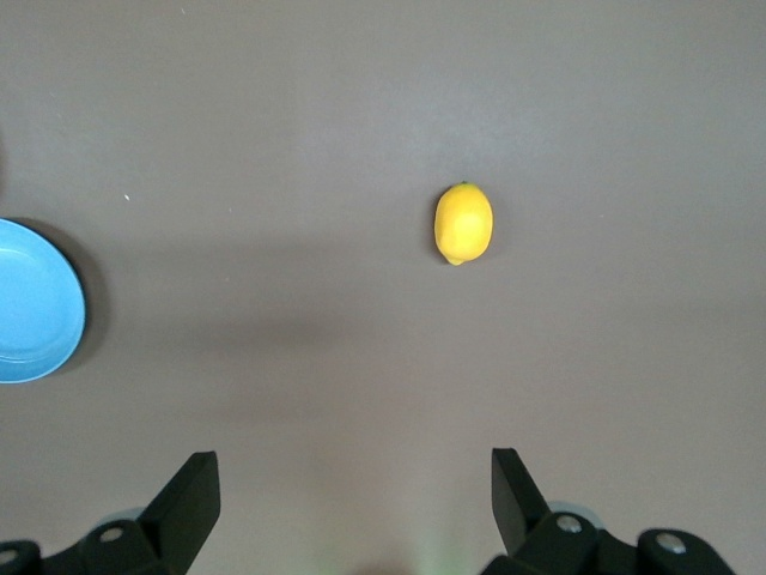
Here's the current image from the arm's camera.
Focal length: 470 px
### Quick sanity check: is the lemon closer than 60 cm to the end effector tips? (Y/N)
Y

